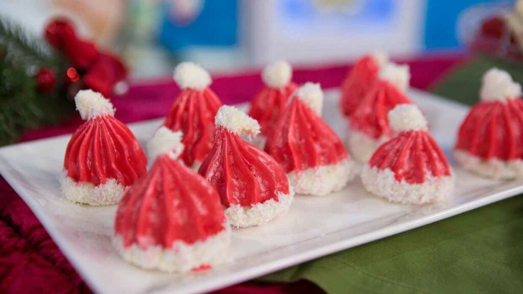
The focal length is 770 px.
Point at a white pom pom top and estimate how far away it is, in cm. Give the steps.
Position in the image: (236, 121)
Endpoints: (216, 113), (259, 130)
Apparent size = √((259 − 216)² + (130 − 113)²) = 46 px
True size ≈ 2.2 cm
Depth = focal length × true size / apparent size = 770 × 2.2 / 46 = 36.8 cm
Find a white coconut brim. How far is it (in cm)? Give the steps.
Position in the image: (178, 253)
Endpoints: (122, 256), (227, 250)
Apparent size = √((227 − 122)² + (256 − 250)²) = 105 px
True size ≈ 4.6 cm
Depth = focal length × true size / apparent size = 770 × 4.6 / 105 = 33.7 cm
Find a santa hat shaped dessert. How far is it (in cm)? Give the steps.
Position in the image: (171, 214)
Endpoints: (157, 130), (181, 271)
Apparent size = √((181 − 157)² + (271 − 130)²) = 143 px
True size ≈ 6.3 cm
Depth = focal length × true size / apparent size = 770 × 6.3 / 143 = 33.9 cm
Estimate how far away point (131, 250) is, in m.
0.34
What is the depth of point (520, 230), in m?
0.39
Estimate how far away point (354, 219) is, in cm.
38.6
